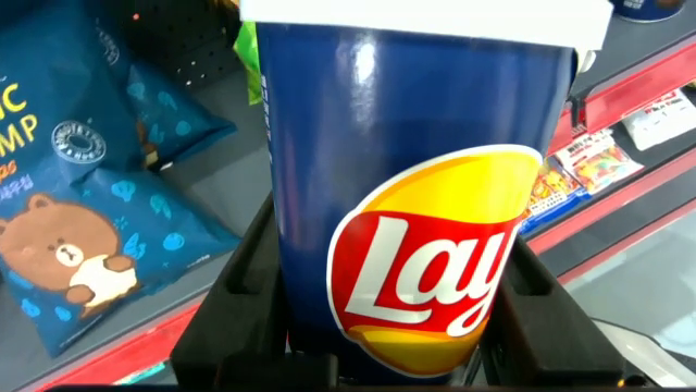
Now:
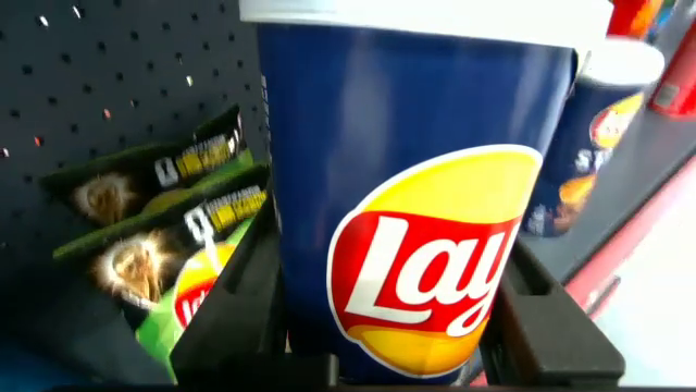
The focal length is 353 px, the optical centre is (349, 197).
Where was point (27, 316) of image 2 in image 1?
[161, 57]
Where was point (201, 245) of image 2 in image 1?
out of view
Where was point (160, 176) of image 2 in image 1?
out of view
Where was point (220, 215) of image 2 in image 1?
out of view
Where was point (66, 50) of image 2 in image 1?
out of view
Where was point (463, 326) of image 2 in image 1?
on the gripper
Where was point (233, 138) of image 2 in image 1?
out of view
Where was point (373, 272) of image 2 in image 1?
moved
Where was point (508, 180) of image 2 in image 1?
on the gripper
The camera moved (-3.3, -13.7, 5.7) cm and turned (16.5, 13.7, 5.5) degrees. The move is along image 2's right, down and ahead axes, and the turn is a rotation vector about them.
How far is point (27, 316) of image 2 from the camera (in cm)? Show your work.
Same point in image 1: (161, 57)
Lens distortion: too large to triangulate
Estimated depth ≈ 32.4 cm
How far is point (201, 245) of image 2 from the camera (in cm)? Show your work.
Same point in image 1: out of view, so can't triangulate
Estimated depth ≈ 26.2 cm
